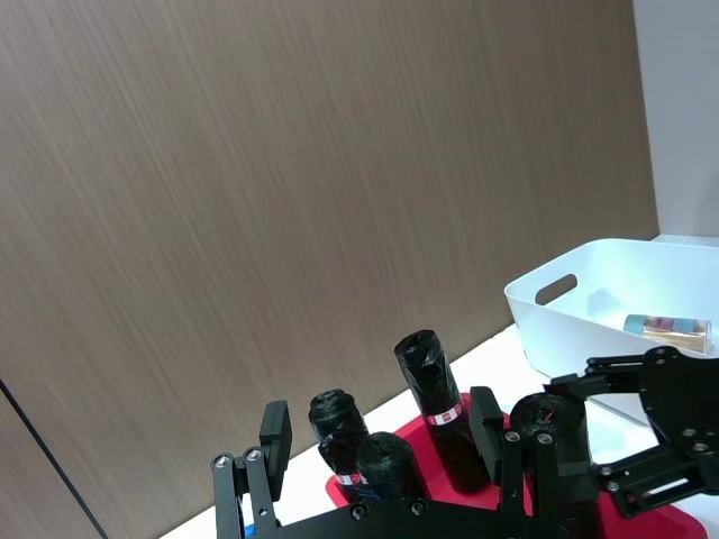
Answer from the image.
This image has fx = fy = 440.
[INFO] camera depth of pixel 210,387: 20 in
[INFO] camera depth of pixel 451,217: 25 in
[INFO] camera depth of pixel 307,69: 20 in
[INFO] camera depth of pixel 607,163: 30 in
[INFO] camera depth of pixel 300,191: 21 in
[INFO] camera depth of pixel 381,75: 22 in
